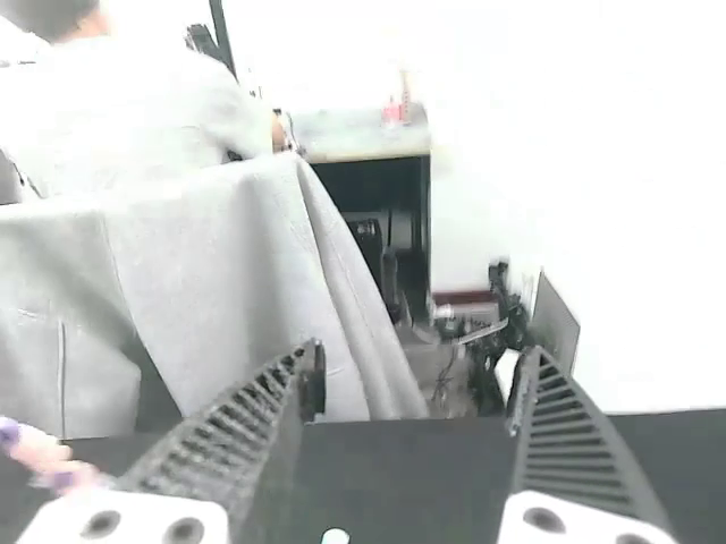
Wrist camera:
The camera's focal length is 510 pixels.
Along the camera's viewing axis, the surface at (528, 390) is 113 mm out.
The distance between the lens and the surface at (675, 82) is 833 mm.
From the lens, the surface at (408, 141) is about 1614 mm away.
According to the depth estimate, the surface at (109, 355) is 711 mm from the camera.
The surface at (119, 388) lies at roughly 715 mm from the camera.
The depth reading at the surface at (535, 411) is 105 mm.
